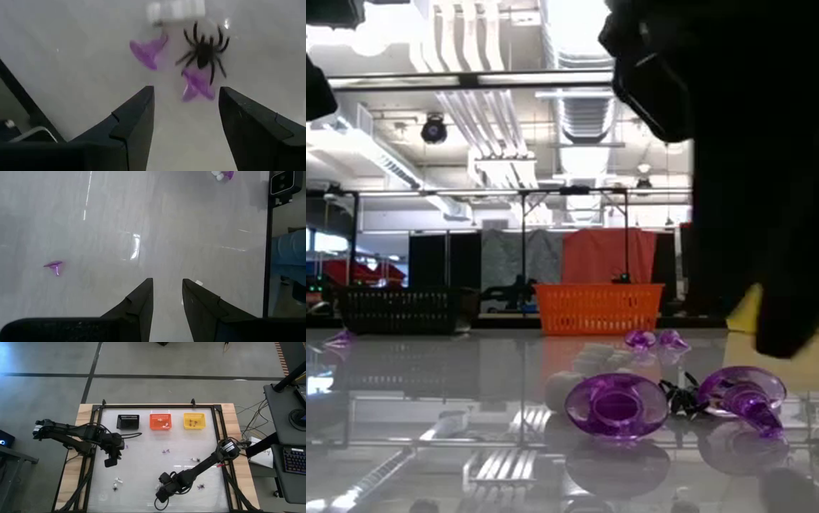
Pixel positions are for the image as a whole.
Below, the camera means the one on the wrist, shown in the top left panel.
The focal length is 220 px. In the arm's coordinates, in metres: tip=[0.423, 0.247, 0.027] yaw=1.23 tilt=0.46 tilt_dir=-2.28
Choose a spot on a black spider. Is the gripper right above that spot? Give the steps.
Black spider: pixel (205, 53)
Where the gripper would land: (204, 88)
Gap right in the picture: about 0.000 m
Gap up in the picture: about 0.021 m
Picture right, in the arm's axes = (cos(yaw), sin(yaw)) = (cos(1.23), sin(1.23)) = (0.334, 0.942)
Picture up, in the arm's axes = (-sin(yaw), cos(yaw)) = (-0.942, 0.334)
Move = gap right * picture right + gap up * picture up = 0.000 * (0.334, 0.942) + 0.021 * (-0.942, 0.334) = (-0.020, 0.007) m
Target = tip + move = (0.423, 0.247) + (-0.020, 0.007) = (0.403, 0.254) m
Length of the move = sqrt((-0.020)^2 + 0.007^2) = 0.021 m
Lined up (within 0.02 m)? 0.021 >= 0.02, so no
